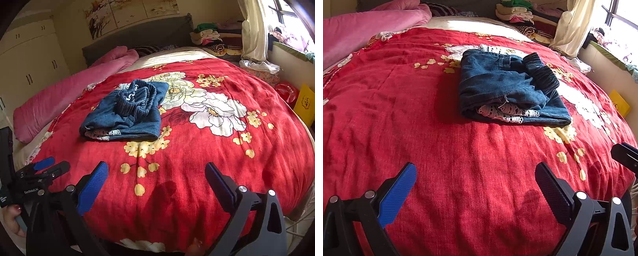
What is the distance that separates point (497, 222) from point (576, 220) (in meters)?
0.093

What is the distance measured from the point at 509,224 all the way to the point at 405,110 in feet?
0.623

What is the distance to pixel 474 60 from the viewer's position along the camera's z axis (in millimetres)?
233

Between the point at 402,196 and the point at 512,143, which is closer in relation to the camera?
the point at 402,196

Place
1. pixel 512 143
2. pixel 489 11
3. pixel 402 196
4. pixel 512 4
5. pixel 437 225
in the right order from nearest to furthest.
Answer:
pixel 402 196, pixel 437 225, pixel 512 143, pixel 512 4, pixel 489 11

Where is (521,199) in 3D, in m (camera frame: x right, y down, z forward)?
(0.044, 0.075, 0.139)

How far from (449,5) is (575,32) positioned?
1.600 metres

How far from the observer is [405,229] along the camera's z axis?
9.9cm

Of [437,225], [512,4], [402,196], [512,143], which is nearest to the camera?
[402,196]

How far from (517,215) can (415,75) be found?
283 millimetres

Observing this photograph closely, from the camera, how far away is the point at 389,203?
2.50 inches

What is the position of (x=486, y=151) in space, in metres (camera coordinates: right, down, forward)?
(0.006, 0.027, 0.167)

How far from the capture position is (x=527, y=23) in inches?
53.09

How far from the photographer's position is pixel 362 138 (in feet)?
0.457

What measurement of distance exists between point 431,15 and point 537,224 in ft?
5.381

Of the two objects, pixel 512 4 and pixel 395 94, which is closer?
pixel 395 94

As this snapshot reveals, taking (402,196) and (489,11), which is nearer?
(402,196)

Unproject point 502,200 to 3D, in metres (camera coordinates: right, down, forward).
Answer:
(0.023, 0.073, 0.136)

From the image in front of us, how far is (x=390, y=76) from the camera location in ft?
0.790

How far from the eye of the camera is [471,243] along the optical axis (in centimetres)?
10.5

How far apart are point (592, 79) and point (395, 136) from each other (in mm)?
1965

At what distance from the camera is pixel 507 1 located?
4.556 ft

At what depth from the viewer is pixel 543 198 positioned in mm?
141
